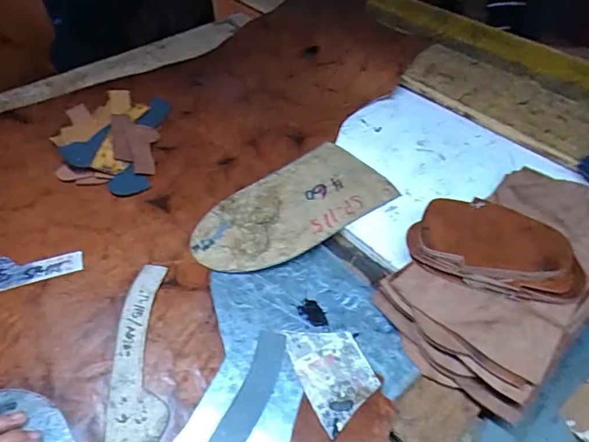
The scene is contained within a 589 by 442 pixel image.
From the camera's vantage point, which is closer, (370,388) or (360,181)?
(370,388)

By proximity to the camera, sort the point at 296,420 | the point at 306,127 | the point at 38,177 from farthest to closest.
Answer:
the point at 306,127 > the point at 38,177 > the point at 296,420

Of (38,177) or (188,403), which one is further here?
(38,177)

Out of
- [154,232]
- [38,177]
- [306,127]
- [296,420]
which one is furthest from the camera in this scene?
[306,127]

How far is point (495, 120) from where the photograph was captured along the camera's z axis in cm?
70.0

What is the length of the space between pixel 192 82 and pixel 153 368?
0.604m

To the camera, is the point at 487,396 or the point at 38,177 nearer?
the point at 487,396

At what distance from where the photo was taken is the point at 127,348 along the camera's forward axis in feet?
1.581

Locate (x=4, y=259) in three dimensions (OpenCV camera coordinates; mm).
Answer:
(-358, 47, 552)

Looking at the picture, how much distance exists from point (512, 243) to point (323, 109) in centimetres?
40.5

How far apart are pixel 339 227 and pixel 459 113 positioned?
30.5 cm

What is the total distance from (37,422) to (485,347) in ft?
1.427

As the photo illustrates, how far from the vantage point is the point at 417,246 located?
1.647ft

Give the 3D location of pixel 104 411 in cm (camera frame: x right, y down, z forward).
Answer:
(-18.4, 18.4, 43.6)

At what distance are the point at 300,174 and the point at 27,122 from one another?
482 millimetres

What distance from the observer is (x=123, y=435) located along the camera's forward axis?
422 mm

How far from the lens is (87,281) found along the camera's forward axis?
542 millimetres

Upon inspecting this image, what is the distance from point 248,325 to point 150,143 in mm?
364

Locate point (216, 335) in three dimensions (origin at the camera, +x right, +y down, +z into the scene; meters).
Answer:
(-0.087, 0.127, 0.500)

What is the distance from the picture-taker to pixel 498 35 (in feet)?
2.684

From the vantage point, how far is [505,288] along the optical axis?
1.534 ft

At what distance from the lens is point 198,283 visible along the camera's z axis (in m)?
0.543

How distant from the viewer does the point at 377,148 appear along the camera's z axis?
68.9 cm
